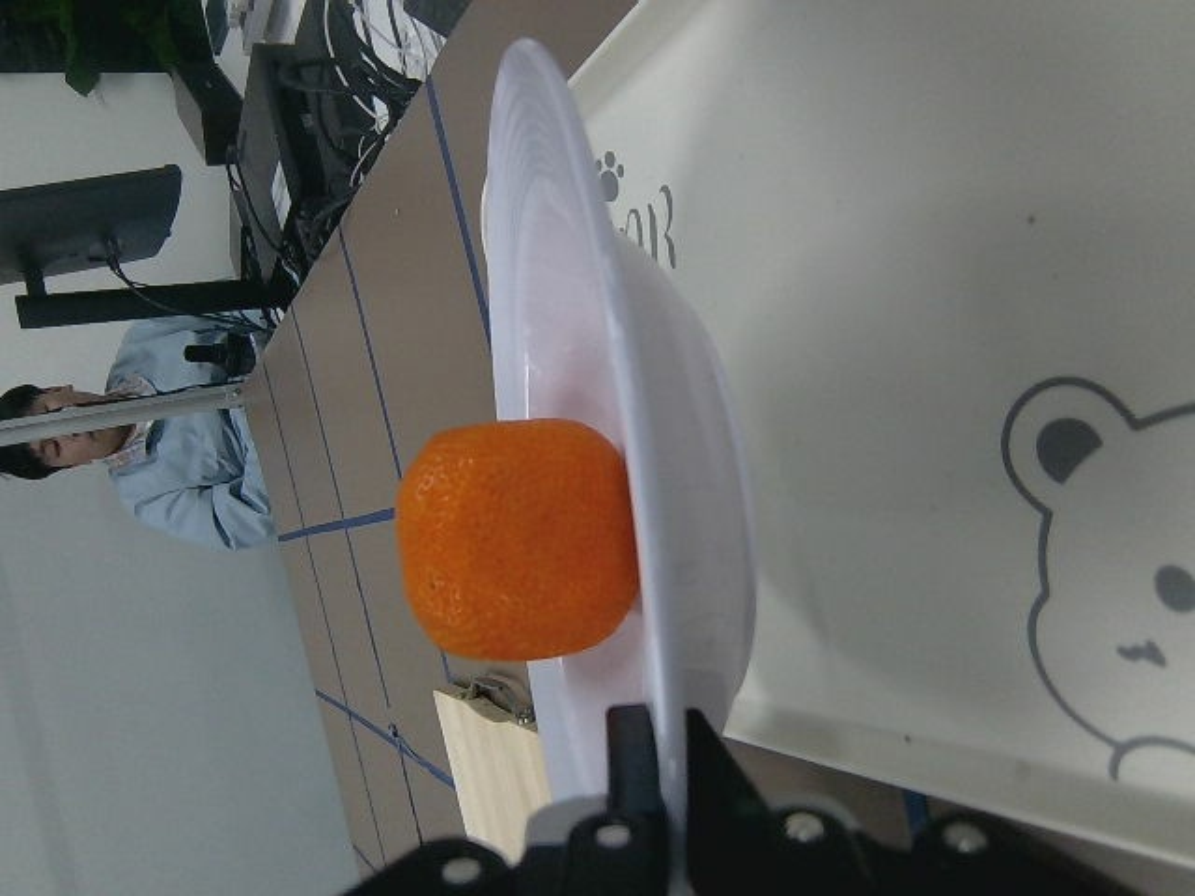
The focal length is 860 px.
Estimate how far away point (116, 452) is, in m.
1.784
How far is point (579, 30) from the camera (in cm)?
34.5
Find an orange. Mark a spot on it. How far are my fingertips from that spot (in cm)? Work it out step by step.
Where the fingertips would meet: pixel (667, 766), depth: about 16.0 cm
Orange: pixel (520, 538), depth: about 15.5 cm
Forward = object depth - fingertip depth = 15.5 - 16.0 = -0.5 cm
Right of the fingertips: about -2.7 cm
Down from the fingertips: about -4.3 cm
Total distance = sqrt(forward^2 + right^2 + down^2) = sqrt((-0.5)^2 + (-2.7)^2 + (-4.3)^2) = 5.1 cm
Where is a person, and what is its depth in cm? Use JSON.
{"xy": [112, 450], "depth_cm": 177.0}
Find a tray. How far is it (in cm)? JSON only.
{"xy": [897, 280], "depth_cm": 23.6}
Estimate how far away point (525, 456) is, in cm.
16.1
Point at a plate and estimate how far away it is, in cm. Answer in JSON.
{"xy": [658, 430], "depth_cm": 13.5}
